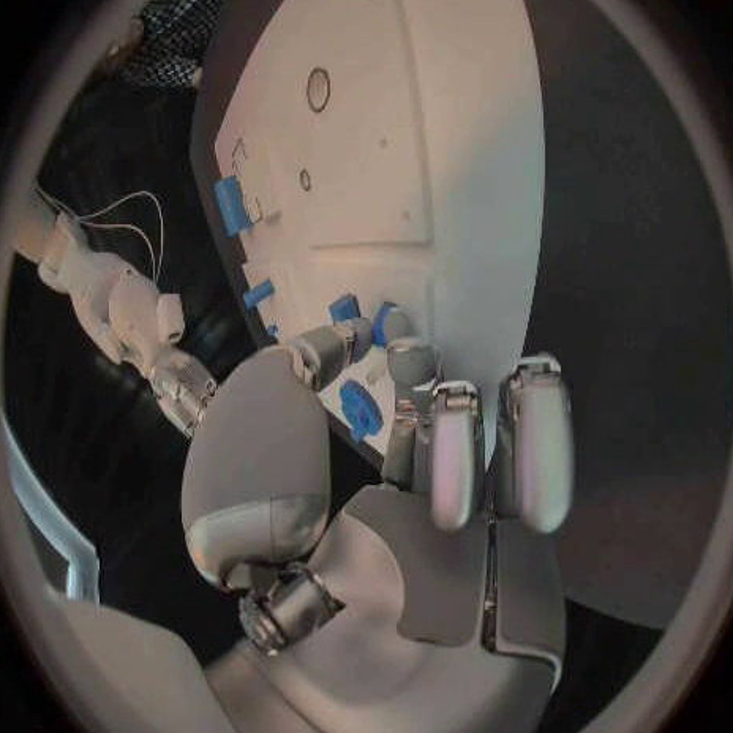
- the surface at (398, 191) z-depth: 95 mm
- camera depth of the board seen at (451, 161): 77 mm
